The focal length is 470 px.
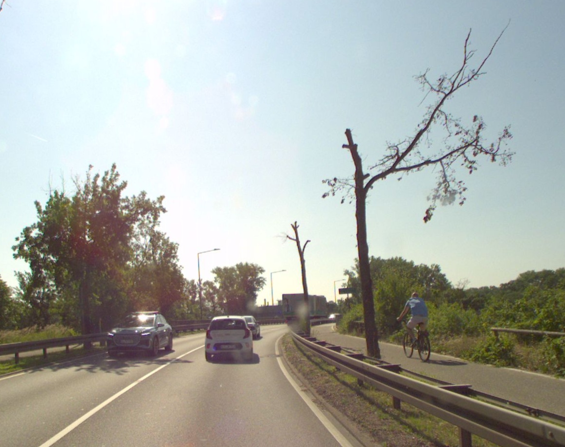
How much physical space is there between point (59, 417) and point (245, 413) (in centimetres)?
281

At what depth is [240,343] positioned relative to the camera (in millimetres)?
14827

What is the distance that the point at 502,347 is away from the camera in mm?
11167

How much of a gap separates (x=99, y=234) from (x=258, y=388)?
14106 mm

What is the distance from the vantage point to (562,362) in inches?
367

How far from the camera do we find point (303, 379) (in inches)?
401

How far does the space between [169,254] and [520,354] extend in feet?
122

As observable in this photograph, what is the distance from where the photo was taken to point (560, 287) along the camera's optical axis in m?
13.0

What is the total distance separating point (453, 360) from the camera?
1211 centimetres

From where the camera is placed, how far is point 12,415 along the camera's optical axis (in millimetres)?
6310

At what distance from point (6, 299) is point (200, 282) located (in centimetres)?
2660

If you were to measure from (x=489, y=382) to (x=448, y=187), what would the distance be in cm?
403

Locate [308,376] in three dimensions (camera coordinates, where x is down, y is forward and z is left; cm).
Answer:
(336, 1038, -53)

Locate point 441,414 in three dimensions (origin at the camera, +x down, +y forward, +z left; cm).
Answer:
(182, 461, -149)

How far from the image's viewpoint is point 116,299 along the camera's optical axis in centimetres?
3430

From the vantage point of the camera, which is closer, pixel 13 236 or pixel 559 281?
pixel 559 281

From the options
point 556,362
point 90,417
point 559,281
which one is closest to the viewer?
point 90,417

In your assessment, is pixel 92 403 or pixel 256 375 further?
pixel 256 375

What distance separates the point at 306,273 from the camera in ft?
71.9

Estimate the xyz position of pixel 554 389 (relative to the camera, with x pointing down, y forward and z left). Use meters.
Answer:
(2.62, 7.97, -4.22)

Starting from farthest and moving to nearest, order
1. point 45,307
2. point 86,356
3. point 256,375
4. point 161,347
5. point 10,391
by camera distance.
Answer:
point 45,307, point 161,347, point 86,356, point 256,375, point 10,391

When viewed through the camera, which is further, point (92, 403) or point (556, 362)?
point (556, 362)

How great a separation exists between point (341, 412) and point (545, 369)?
5017 millimetres
